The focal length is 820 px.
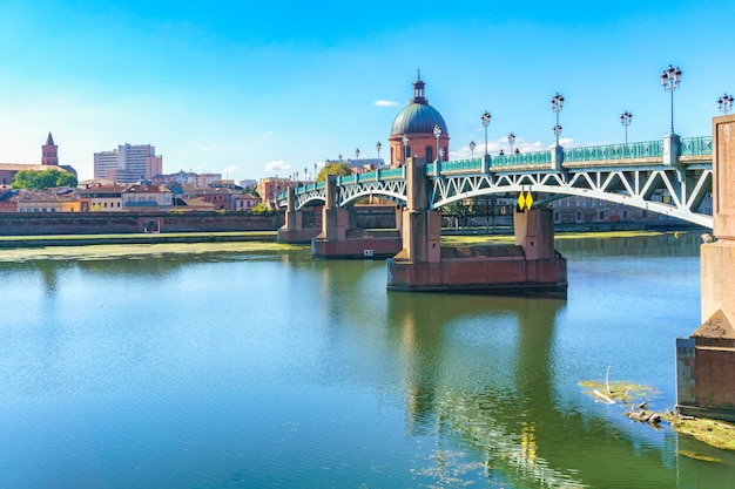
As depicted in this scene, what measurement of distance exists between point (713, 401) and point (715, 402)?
0.06 meters

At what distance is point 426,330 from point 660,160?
1312 cm

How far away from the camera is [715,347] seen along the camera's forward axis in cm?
2020

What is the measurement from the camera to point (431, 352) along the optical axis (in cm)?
3152

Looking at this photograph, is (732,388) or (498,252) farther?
(498,252)

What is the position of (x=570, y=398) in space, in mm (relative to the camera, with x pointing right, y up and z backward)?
(5919, -4495, -23906)

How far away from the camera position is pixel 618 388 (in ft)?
79.4

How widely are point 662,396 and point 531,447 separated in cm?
531

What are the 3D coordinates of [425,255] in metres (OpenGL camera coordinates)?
(3.51, -0.64, -49.34)

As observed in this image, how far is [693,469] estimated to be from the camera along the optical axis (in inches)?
711

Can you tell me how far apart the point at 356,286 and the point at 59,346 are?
76.9 ft

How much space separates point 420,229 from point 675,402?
95.9ft

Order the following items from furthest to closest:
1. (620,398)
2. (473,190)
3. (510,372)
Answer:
(473,190)
(510,372)
(620,398)

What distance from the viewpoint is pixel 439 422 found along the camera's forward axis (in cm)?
2214

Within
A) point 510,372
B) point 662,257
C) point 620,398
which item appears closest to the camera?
point 620,398

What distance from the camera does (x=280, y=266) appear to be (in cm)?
6862

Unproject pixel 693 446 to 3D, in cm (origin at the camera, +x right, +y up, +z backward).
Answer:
(760, -471, -1908)

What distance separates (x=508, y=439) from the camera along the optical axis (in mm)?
20625

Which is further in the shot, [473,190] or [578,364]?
[473,190]

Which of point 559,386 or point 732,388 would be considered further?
point 559,386

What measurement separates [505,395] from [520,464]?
19.0 feet

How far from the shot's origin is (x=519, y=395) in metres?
24.6

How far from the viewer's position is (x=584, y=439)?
2025cm
